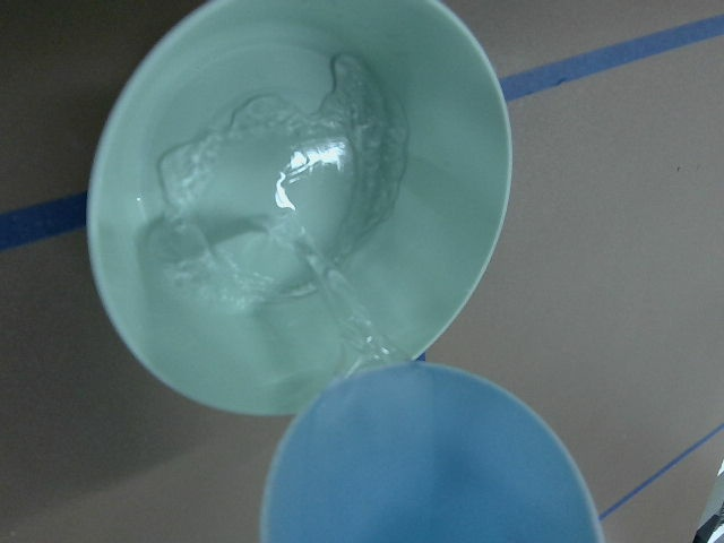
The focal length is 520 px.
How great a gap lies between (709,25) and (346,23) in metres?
0.210

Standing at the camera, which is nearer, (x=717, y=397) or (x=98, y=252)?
(x=98, y=252)

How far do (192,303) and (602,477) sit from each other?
1.319 feet

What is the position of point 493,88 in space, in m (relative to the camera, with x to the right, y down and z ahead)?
(0.037, -0.051, 0.148)

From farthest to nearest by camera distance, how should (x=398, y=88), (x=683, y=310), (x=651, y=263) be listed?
(x=683, y=310), (x=651, y=263), (x=398, y=88)

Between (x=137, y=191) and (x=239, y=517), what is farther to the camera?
(x=239, y=517)

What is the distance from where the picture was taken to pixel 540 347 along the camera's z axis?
0.969ft

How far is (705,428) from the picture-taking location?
51.4cm

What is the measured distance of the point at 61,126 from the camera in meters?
0.133

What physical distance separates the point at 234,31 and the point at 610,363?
12.51 inches

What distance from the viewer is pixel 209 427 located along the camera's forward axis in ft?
0.651

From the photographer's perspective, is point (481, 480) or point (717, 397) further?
point (717, 397)

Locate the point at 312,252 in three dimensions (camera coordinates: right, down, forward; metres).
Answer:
(-0.018, -0.006, 0.187)

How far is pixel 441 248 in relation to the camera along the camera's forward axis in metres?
0.180

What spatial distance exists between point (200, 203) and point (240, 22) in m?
0.053

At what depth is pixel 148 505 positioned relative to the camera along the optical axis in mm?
200

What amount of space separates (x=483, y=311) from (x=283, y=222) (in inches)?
4.78

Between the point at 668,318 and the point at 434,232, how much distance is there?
0.888ft

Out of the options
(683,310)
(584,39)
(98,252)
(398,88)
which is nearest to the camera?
(98,252)

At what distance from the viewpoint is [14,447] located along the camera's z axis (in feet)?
0.531

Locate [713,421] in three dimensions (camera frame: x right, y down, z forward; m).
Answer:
(0.350, 0.152, 0.518)

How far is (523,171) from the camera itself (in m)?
0.228

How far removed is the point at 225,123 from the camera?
0.153m
